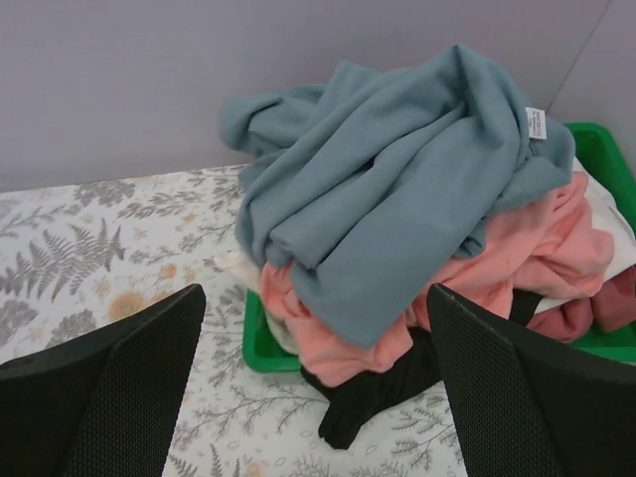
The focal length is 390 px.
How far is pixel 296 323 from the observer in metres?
0.302

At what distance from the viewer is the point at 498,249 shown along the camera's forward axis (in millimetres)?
278

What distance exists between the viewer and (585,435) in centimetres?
6.1

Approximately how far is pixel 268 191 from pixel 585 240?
0.249 metres

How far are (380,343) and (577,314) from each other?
17.9cm

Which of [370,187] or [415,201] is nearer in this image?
[415,201]

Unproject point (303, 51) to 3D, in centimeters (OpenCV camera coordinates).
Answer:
(-1.5, -19.4, 39.4)

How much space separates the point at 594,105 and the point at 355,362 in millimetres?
385

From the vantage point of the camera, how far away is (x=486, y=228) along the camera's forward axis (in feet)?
0.924

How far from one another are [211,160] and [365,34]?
0.243m

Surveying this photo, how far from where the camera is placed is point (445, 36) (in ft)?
1.284

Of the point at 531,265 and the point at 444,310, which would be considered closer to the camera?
the point at 444,310

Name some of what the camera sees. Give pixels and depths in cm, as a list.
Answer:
- small white label (537, 121): 27.5 cm
- grey-blue shirt (397, 189): 26.1 cm
- t-shirts (397, 248): 24.2 cm
- green bin (260, 343): 33.8 cm

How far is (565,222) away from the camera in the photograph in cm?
30.3

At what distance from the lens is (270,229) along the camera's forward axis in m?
0.302

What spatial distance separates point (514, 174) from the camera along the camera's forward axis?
24.8 cm

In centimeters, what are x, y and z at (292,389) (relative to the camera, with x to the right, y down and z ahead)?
(-2.4, 13.8, 36.8)

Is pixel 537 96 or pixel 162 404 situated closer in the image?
pixel 162 404
